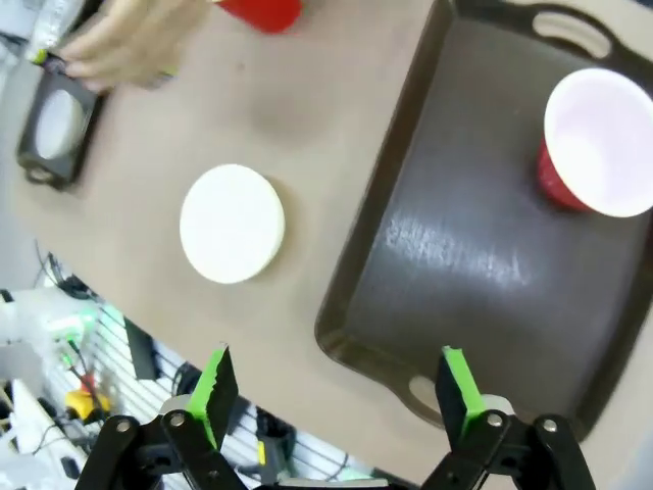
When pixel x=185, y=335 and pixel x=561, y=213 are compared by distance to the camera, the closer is pixel x=561, y=213.
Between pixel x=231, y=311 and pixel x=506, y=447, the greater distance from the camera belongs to pixel x=231, y=311.
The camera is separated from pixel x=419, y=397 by 315 mm.
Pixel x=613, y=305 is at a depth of 269 mm.
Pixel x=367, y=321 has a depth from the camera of 345 mm.
